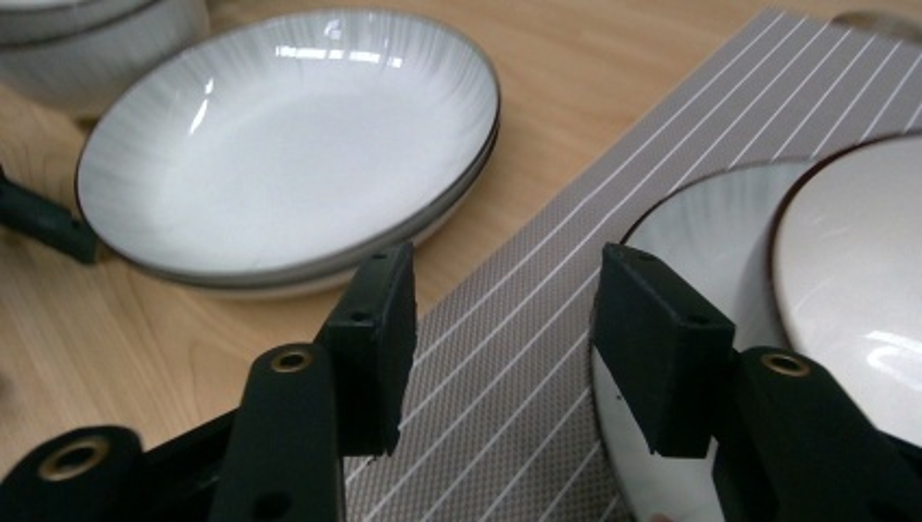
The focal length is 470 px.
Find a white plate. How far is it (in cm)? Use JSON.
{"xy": [292, 146], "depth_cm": 23.5}
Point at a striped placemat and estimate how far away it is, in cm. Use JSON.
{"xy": [807, 88], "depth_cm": 25.2}
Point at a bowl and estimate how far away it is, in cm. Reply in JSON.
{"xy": [72, 70], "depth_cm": 21.9}
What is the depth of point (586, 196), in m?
0.21
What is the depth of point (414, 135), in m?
0.23
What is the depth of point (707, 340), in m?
0.07
